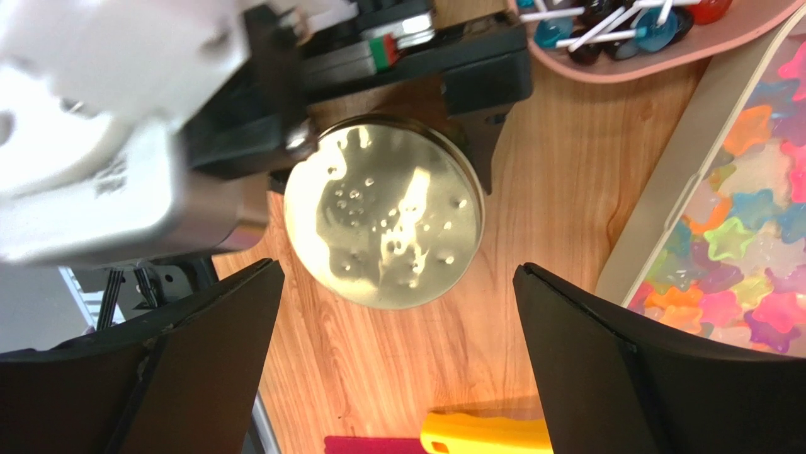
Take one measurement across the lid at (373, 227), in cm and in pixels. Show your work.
Physical size ≈ 8.3 cm
Edges: (323, 285), (449, 140)
Size in the image = √((449 − 323)² + (285 − 140)²) = 192 px
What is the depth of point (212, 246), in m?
0.071
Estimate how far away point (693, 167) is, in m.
0.160
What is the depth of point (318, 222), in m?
0.168
